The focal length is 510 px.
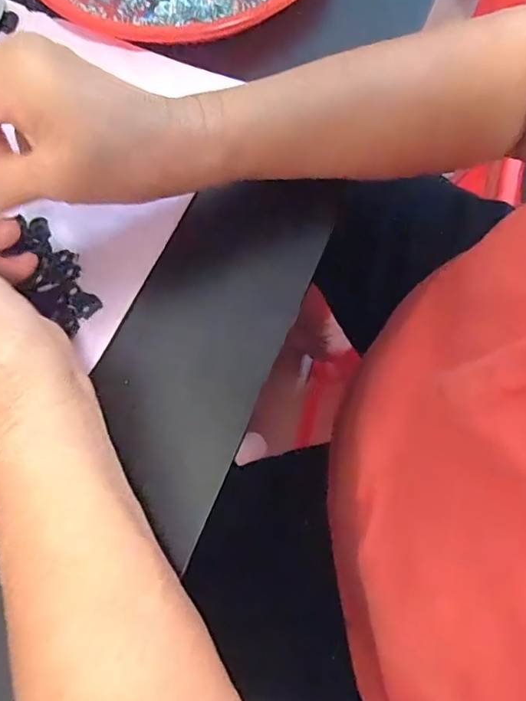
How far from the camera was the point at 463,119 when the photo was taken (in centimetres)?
27.0

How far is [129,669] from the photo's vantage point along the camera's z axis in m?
0.208

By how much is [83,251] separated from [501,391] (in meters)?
0.240

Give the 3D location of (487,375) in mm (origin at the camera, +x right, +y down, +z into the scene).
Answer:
(97, 8, 224)

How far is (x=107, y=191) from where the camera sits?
0.226 metres

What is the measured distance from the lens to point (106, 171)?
0.220 m

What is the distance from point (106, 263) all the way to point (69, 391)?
0.107 m

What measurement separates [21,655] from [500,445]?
198 mm

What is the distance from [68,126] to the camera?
201 millimetres

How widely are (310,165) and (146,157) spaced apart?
3.61 inches

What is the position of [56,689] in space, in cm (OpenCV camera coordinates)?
(-7.4, 11.8, 20.8)

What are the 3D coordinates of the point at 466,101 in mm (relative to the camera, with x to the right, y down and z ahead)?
(114, -141, 264)

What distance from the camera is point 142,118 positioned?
8.58 inches

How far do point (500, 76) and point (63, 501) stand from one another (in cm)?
30.1

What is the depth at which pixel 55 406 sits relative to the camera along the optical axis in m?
0.221

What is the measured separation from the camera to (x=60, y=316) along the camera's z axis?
30.3cm

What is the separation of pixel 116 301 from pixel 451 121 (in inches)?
8.67

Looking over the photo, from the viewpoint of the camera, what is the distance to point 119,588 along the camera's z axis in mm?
218
